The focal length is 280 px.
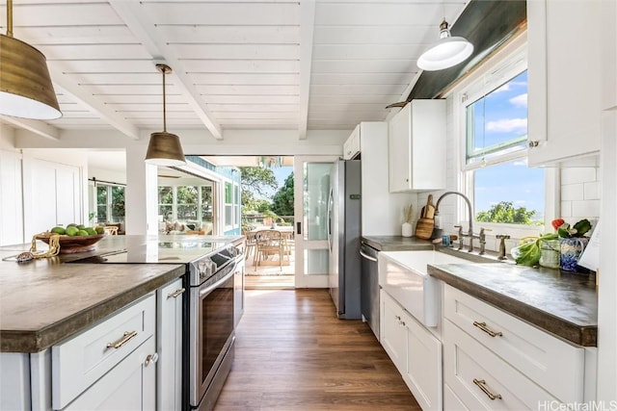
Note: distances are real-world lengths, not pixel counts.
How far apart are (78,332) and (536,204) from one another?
2.08 meters

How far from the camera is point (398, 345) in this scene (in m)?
1.78

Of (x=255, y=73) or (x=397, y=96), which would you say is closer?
(x=255, y=73)

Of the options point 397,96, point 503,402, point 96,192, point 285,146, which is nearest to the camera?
point 503,402

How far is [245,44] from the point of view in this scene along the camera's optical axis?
217 cm

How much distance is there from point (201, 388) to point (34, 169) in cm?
472

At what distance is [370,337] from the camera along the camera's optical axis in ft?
8.29

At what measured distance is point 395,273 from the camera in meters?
1.83

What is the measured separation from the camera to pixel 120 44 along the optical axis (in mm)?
2182

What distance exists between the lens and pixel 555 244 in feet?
3.95

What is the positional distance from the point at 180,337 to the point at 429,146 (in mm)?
2325

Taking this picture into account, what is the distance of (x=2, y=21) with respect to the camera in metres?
1.96

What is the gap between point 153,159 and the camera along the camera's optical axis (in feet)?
7.21

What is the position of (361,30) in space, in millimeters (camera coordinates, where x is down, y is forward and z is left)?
(-1324, 2080, -396)

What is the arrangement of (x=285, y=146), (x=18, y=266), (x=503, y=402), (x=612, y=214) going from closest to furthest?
(x=612, y=214), (x=503, y=402), (x=18, y=266), (x=285, y=146)

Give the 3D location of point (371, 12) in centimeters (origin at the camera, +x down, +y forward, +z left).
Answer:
(-134, 191, -44)

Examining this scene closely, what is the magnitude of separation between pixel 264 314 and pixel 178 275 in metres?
2.03

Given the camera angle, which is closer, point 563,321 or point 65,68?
point 563,321

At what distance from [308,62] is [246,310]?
2.65 meters

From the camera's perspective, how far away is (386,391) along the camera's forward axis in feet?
5.83

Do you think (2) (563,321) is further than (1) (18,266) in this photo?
No

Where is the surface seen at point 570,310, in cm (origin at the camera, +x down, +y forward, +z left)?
(28, 73, -69)

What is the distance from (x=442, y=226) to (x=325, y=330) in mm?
1464
